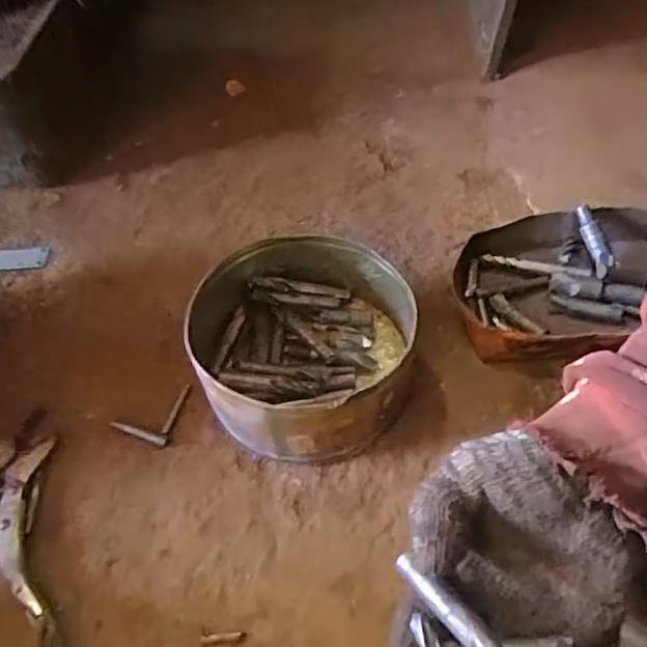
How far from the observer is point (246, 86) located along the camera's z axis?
0.828m

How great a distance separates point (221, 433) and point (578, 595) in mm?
306

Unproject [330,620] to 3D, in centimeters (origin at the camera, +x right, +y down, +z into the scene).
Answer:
(0.5, 21.3, 42.3)

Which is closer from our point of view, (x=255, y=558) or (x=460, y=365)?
(x=255, y=558)

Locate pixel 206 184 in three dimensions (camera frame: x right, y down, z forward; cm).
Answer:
(-13.6, -16.3, 68.7)

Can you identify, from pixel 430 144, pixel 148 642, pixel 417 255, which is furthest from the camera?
pixel 430 144

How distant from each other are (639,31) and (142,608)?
2.979 feet

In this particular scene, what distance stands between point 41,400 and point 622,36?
33.63 inches

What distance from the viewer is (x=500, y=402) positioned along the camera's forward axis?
0.520 metres

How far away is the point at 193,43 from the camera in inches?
33.41

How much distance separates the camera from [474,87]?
805 millimetres

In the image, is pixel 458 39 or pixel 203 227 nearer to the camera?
pixel 203 227

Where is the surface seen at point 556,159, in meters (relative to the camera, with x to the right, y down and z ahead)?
(0.272, -0.192, 0.687)

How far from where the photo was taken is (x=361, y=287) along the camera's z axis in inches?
22.42

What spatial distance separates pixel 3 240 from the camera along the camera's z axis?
0.682 m

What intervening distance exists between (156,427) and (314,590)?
0.195m

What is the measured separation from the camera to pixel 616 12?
785 millimetres

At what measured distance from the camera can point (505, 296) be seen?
0.571 meters

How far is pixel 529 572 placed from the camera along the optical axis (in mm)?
310

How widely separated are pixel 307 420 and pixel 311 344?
0.115 metres

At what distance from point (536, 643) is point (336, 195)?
1.665 ft

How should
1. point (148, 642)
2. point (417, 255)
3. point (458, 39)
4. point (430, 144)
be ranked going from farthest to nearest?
1. point (458, 39)
2. point (430, 144)
3. point (417, 255)
4. point (148, 642)
